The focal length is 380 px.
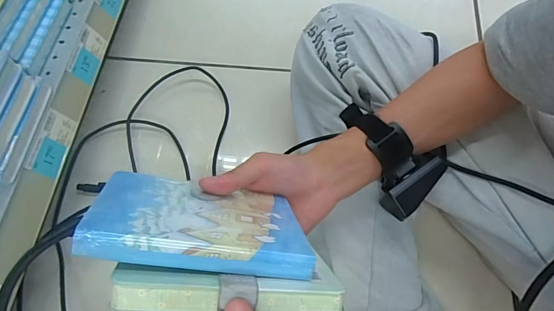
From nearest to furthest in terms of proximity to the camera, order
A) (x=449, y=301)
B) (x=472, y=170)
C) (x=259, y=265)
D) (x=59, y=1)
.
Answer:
(x=259, y=265) → (x=472, y=170) → (x=449, y=301) → (x=59, y=1)

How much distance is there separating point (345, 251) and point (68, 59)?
0.42 metres

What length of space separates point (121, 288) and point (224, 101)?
0.39 metres

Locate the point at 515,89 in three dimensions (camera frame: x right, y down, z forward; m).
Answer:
(0.216, -0.060, 0.342)

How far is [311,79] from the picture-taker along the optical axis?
1.468 ft

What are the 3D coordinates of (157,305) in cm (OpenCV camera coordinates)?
(-6.9, 8.6, 21.8)

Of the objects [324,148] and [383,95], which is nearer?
[324,148]

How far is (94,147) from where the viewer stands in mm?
553

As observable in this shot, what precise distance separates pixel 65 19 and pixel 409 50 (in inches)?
17.63

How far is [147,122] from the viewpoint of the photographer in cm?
55.9

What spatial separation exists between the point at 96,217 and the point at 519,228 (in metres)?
0.35

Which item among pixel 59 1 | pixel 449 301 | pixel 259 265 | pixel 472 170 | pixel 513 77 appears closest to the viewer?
pixel 259 265

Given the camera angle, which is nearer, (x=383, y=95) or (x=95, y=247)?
(x=95, y=247)

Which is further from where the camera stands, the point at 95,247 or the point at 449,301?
the point at 449,301

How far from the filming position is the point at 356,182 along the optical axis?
1.161ft

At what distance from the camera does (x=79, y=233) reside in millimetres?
214

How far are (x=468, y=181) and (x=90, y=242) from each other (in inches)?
13.51

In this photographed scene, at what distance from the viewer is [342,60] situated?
0.42 metres

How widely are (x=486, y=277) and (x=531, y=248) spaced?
0.14 metres

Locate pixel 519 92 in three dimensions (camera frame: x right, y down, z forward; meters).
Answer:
(0.219, -0.057, 0.341)

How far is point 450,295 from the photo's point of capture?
454mm

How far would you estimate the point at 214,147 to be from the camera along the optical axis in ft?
1.78

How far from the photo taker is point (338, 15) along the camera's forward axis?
43.7cm
